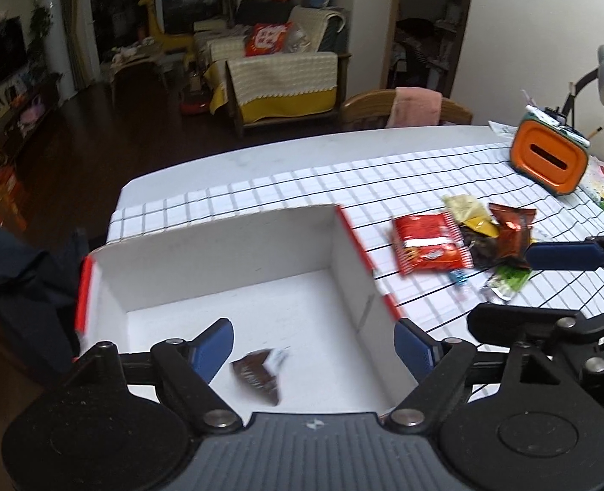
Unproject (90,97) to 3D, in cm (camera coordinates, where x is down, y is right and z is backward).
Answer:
(-180.9, -261.6, -300.5)

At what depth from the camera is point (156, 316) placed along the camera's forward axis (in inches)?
13.89

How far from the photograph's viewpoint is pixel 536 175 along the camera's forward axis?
57.9 centimetres

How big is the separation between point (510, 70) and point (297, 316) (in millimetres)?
1229

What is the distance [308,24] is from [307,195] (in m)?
2.00

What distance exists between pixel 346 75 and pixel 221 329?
7.519ft

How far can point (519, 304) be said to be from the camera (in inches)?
14.74

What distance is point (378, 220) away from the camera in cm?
48.3

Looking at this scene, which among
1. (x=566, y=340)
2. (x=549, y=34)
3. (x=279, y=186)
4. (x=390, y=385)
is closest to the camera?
(x=566, y=340)

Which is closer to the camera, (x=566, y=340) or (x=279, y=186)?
(x=566, y=340)

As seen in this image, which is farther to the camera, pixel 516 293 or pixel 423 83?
pixel 423 83

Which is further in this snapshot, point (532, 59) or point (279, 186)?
point (532, 59)

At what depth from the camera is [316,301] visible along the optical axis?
0.38m

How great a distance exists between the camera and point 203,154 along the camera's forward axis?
1.92m

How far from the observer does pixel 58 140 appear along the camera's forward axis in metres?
2.25

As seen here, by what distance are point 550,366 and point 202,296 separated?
0.36 m

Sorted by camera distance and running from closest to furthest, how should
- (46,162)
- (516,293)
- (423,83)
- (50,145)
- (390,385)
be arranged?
(390,385) → (516,293) → (46,162) → (50,145) → (423,83)

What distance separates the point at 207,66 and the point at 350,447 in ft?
9.44

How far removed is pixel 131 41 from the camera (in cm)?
330.5

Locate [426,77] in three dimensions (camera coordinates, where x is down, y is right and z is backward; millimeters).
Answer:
(-1805, 1316, -2918)

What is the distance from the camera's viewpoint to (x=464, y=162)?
623 mm

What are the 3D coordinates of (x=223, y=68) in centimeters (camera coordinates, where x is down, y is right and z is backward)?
(-118.9, -53.6, -188.1)

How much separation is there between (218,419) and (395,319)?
215 millimetres
